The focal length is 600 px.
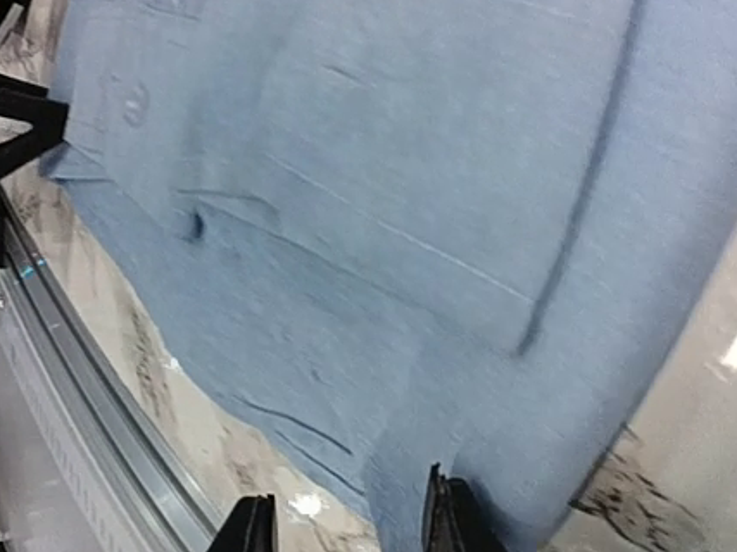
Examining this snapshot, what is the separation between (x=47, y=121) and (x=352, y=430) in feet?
0.592

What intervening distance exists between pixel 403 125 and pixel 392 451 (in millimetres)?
64

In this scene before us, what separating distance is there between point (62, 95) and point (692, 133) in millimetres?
233

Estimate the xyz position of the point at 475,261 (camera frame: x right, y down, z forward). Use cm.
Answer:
(1.7, -0.2, 9.6)

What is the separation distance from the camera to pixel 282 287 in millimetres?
136

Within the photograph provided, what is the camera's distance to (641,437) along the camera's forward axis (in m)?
0.087

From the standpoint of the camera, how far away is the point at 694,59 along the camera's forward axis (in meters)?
0.071

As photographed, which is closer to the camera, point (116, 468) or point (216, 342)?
point (216, 342)

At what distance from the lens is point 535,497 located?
0.098 meters

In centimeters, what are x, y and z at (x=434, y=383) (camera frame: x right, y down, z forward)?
(1.2, 2.0, 10.9)

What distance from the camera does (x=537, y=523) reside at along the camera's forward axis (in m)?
0.099

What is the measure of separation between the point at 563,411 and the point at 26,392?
379 millimetres

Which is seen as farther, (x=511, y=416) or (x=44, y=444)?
(x=44, y=444)

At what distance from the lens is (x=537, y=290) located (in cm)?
9.0

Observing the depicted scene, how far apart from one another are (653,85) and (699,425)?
0.166 feet

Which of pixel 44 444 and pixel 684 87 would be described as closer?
pixel 684 87

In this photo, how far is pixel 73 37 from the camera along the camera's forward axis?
211 mm

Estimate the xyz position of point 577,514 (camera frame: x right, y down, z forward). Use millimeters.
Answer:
(37, 42, 95)

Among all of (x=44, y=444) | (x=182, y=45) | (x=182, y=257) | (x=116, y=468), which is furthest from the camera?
(x=44, y=444)

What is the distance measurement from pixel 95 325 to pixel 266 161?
0.160 m

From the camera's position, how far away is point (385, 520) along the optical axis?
122mm

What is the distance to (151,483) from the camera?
0.217 metres

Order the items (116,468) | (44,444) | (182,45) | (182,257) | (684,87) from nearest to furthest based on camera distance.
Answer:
1. (684,87)
2. (182,45)
3. (182,257)
4. (116,468)
5. (44,444)
